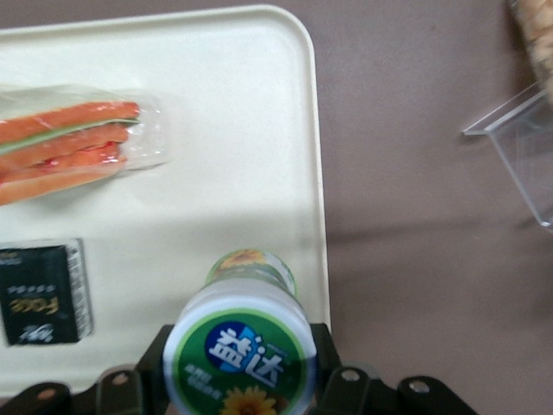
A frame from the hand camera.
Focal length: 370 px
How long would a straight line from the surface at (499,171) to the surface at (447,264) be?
0.08 meters
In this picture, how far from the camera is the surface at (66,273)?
0.26 meters
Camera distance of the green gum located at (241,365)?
0.12 meters
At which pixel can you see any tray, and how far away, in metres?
(239,153), 0.27 meters
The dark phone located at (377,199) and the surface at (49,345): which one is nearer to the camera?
I can't tell, because I don't see any dark phone.
